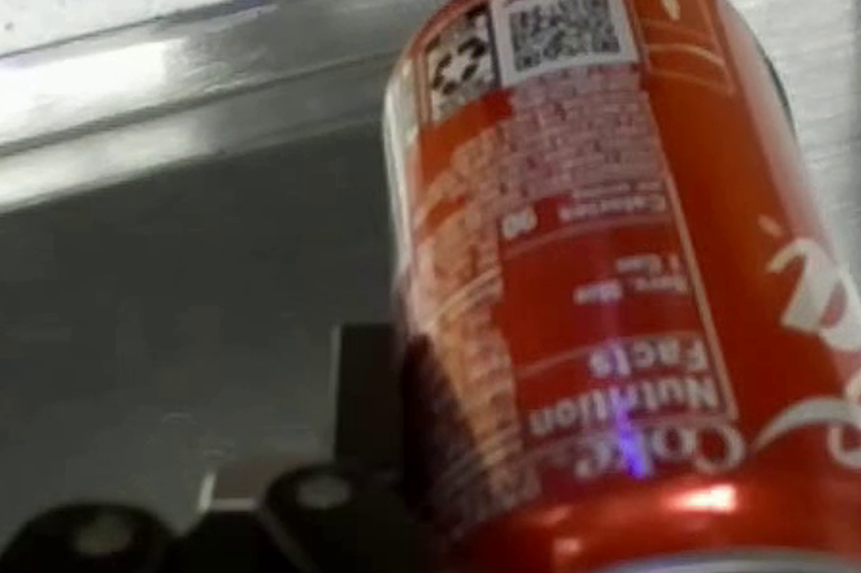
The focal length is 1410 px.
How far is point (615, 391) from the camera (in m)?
0.128
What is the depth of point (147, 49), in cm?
34.1
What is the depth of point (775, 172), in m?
0.154
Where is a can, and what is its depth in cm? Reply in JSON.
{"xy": [667, 473], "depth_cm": 12.1}
